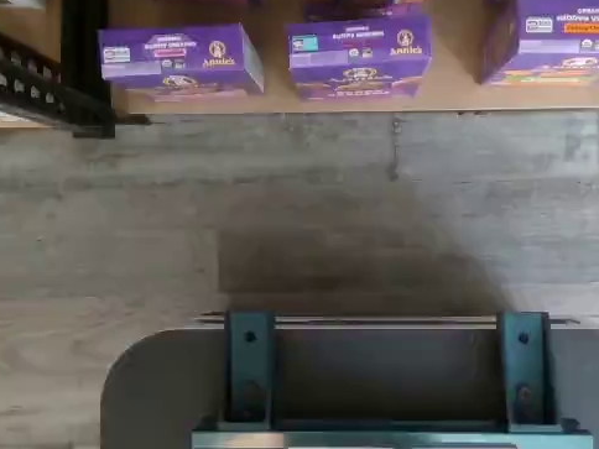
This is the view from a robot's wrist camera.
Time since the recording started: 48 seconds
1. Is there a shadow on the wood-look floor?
Yes, there is
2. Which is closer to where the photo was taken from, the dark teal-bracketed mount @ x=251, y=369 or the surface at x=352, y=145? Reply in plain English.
Looking at the dark teal-bracketed mount @ x=251, y=369 and the surface at x=352, y=145, the camera sits closer to the dark teal-bracketed mount @ x=251, y=369.
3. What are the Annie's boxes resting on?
A tan shelf-like surface
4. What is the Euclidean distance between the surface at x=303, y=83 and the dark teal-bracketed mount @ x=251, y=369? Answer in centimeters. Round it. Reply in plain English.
The straight-line distance between the surface at x=303, y=83 and the dark teal-bracketed mount @ x=251, y=369 is 32cm.
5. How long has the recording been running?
48 seconds
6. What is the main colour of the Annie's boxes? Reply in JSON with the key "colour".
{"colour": "purple"}
